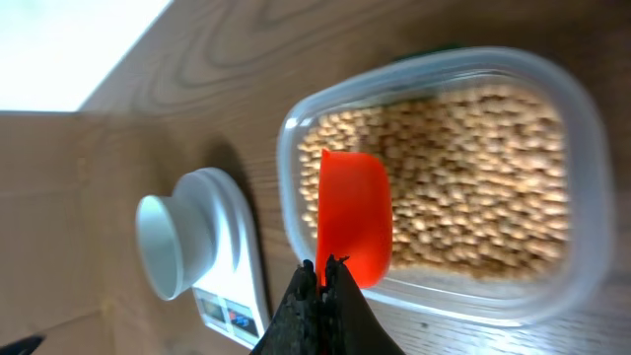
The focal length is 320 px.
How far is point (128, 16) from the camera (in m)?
0.471
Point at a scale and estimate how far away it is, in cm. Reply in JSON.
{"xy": [229, 289], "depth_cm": 38.3}
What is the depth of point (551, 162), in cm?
13.1
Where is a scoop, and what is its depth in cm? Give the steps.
Location: (353, 200)
Edges: (318, 217), (390, 220)
Size in pixels = √((390 − 318)² + (220 − 217)²) = 72 px
Real size ≈ 3.0 cm
Distance = focal length × real size ÷ size in pixels = 320 × 3.0 ÷ 72 = 13.3 cm
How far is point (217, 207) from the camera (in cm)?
34.7
